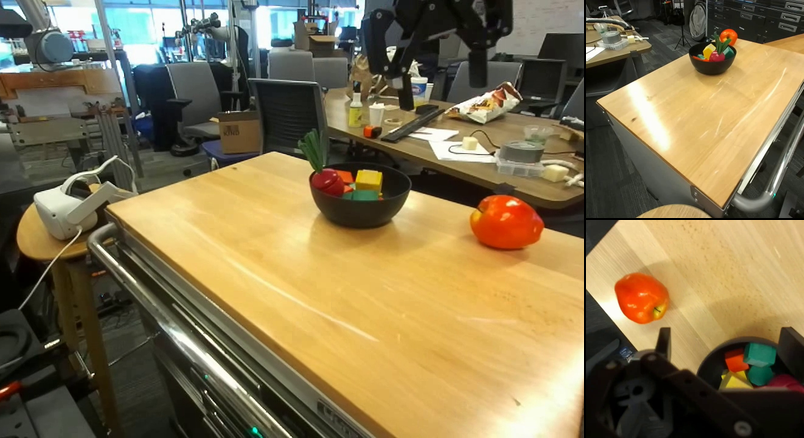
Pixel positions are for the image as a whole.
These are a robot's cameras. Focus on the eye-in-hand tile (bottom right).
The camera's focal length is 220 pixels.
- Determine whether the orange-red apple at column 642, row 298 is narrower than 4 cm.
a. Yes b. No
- b.
